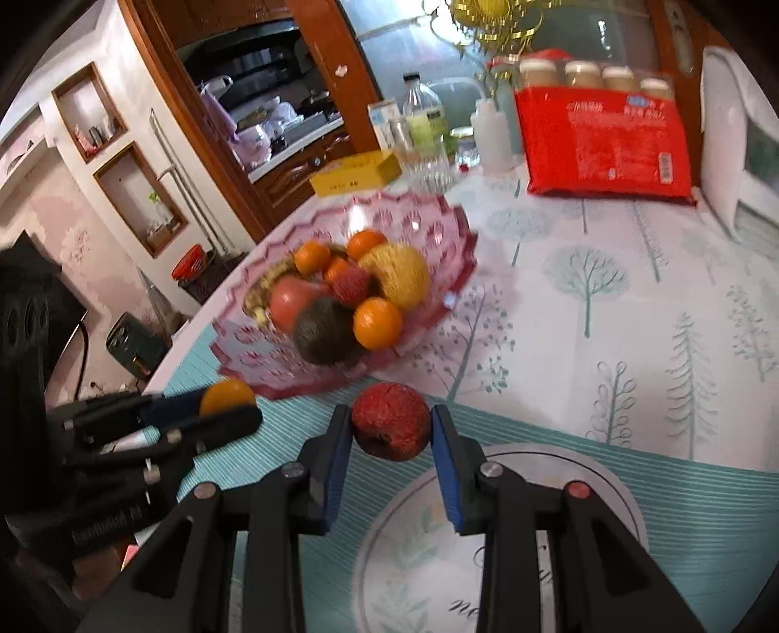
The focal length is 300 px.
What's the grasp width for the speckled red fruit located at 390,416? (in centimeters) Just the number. 3.1
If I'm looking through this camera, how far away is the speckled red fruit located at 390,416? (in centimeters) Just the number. 10.8
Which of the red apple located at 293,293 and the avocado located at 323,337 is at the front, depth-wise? avocado
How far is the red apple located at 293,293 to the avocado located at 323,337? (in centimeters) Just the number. 7.2
